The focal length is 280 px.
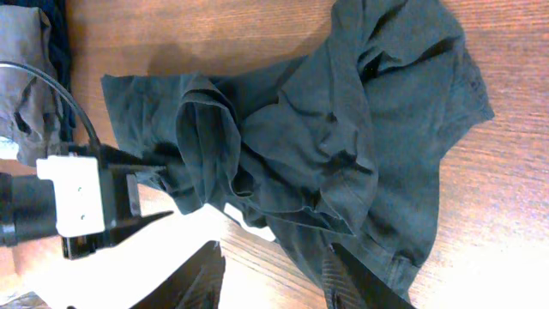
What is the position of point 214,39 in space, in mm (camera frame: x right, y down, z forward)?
(-69, -135, 330)

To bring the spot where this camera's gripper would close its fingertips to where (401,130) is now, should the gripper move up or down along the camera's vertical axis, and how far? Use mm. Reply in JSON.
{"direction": "up", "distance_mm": 54}

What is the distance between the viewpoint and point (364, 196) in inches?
8.59

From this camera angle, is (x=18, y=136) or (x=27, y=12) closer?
(x=27, y=12)

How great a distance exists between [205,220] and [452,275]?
282 millimetres

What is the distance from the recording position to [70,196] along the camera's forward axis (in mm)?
207

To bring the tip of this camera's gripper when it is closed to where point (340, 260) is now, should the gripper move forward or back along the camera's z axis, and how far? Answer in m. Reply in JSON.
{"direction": "back", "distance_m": 0.017}

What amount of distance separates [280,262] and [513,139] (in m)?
0.246

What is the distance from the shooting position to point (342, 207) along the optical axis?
22.8cm

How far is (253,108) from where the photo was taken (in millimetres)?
286

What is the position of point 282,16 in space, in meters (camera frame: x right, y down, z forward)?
(0.011, -0.139, 0.281)

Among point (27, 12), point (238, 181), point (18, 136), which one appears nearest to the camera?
point (238, 181)

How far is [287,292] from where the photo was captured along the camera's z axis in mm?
321

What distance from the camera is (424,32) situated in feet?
0.670

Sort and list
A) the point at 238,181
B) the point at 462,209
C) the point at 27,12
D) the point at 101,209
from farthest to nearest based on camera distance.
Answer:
the point at 27,12 > the point at 238,181 > the point at 462,209 > the point at 101,209

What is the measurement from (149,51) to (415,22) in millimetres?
340

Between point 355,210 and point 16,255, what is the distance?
3.410 feet

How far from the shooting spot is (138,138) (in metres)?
0.375

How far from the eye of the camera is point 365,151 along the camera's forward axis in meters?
0.206

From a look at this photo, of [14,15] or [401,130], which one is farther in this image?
[14,15]

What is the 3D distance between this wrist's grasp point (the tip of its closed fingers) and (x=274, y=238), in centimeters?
21.7

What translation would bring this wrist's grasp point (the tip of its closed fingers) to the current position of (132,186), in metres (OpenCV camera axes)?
(-0.110, -0.009, 0.123)

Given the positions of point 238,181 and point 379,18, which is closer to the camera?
point 379,18

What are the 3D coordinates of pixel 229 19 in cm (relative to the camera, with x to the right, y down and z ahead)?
(-4.8, -15.2, 31.5)

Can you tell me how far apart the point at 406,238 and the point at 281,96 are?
0.534 ft

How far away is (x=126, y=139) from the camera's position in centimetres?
38.5

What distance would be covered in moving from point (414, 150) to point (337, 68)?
9.0cm
